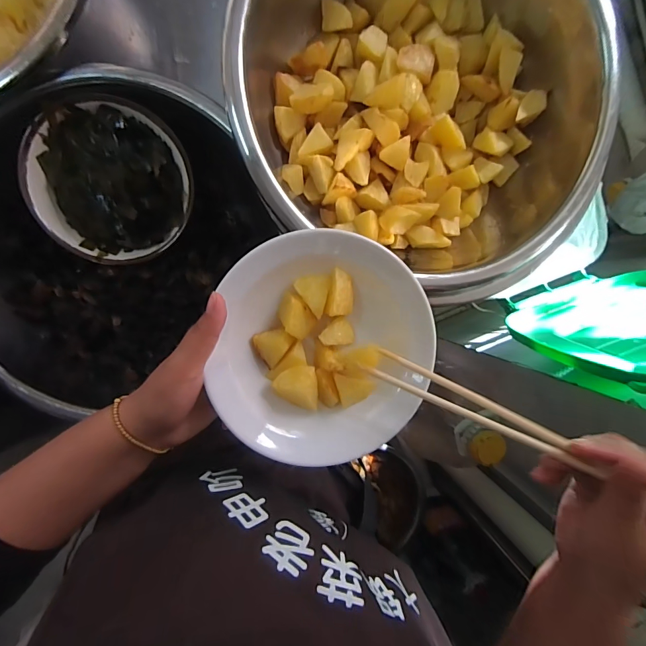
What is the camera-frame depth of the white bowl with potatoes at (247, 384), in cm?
29.7
